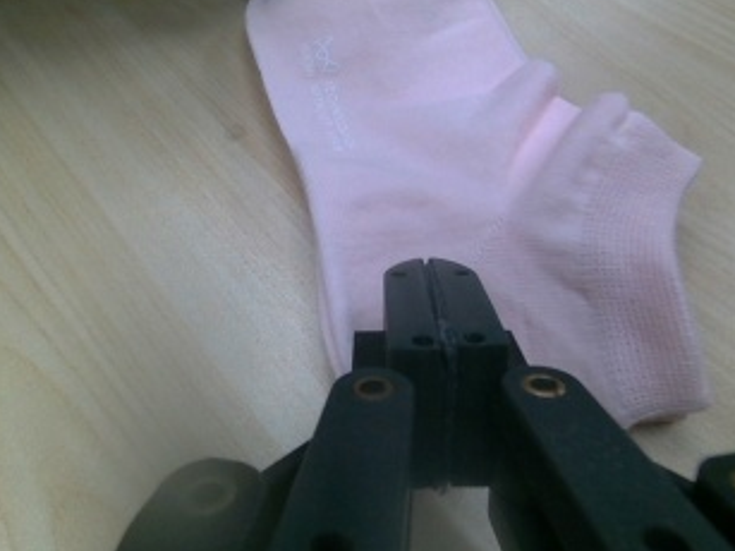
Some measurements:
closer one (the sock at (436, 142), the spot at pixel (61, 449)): spot at pixel (61, 449)
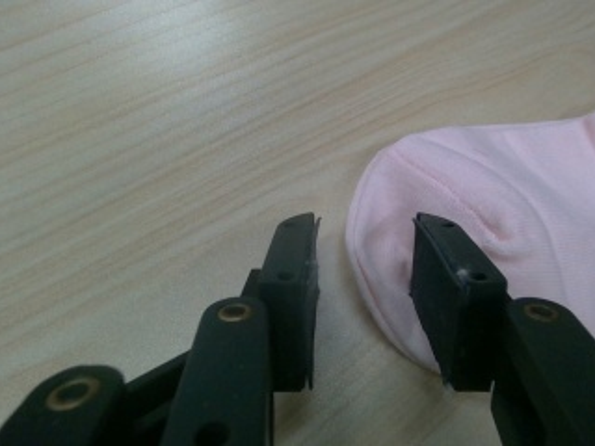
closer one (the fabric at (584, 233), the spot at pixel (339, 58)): fabric at (584, 233)
